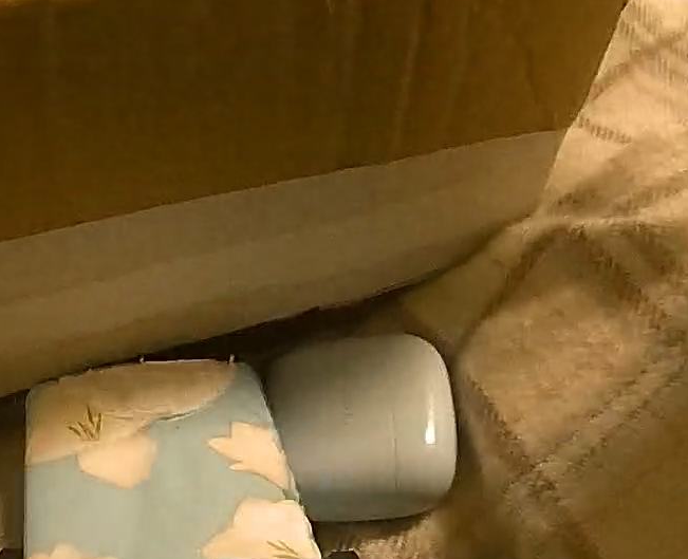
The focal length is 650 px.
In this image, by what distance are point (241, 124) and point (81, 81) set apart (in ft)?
0.095

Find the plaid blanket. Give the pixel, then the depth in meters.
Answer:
[621,436], 0.123 meters

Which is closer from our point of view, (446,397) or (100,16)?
(100,16)

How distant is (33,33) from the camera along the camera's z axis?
3.14 inches

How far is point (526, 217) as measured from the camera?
17.4cm

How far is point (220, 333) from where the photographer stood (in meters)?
0.151

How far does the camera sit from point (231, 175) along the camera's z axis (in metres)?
0.115

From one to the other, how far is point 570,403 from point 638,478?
27 mm

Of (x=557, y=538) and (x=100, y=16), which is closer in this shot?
(x=100, y=16)

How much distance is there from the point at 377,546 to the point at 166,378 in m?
0.061

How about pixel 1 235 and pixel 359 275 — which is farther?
pixel 359 275

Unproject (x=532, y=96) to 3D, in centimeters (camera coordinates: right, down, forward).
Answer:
(4.5, -4.3, 14.3)

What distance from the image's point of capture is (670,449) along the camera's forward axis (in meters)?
0.114

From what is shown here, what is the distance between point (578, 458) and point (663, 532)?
0.026 metres

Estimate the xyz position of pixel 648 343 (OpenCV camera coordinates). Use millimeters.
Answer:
(70, 11, 136)

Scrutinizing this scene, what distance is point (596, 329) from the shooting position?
145 mm

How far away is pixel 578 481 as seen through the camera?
0.121 metres

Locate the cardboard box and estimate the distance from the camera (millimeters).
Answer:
(96,175), 101 millimeters

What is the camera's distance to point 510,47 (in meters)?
0.128

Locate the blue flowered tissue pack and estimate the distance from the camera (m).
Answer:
(170,532), 0.100 m

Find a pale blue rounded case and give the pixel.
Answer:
[366,424]
